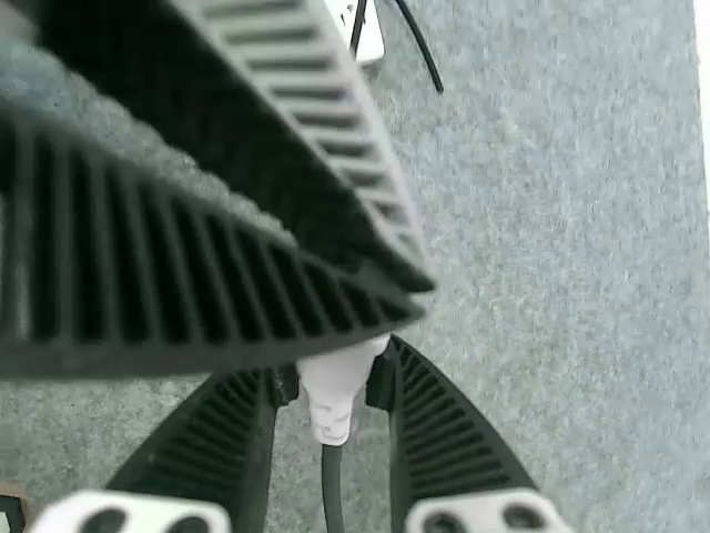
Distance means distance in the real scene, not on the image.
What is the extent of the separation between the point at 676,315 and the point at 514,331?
166 mm

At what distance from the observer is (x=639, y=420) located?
1.277ft

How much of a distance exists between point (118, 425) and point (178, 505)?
193 mm

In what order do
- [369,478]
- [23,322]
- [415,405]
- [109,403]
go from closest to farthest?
[23,322], [415,405], [109,403], [369,478]

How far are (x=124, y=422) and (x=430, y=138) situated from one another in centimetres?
23.0

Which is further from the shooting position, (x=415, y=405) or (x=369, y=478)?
(x=369, y=478)

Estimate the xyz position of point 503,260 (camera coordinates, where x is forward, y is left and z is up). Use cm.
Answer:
(33.7, -10.2, 0.1)

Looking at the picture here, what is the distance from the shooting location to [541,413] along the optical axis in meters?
0.350

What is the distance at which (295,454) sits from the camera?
0.278 meters

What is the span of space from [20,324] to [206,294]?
2.1 centimetres

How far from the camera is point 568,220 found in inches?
14.16

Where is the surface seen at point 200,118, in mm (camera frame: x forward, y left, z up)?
(68, 20, 19)

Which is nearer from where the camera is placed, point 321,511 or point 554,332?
point 321,511

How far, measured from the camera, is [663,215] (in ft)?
1.315

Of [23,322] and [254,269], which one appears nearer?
[23,322]

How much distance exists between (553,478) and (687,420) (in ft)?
0.485

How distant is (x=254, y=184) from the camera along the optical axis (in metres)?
0.077

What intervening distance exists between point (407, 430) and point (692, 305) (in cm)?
41.7

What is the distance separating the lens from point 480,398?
0.329 m

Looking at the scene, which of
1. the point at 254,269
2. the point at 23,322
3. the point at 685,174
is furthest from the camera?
the point at 685,174

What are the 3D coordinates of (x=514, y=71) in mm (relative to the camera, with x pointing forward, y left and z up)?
(336, -109, 126)

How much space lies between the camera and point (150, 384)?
247 millimetres

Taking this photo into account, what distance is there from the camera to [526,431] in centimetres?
34.5
